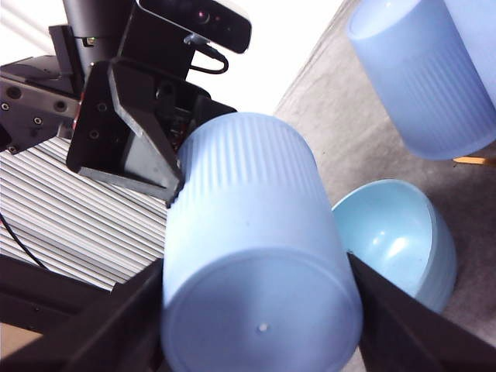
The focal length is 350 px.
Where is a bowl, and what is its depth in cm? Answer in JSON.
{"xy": [396, 232], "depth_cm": 28.0}
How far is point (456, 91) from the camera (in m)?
0.209
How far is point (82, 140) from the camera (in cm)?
18.1
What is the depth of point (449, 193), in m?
0.280
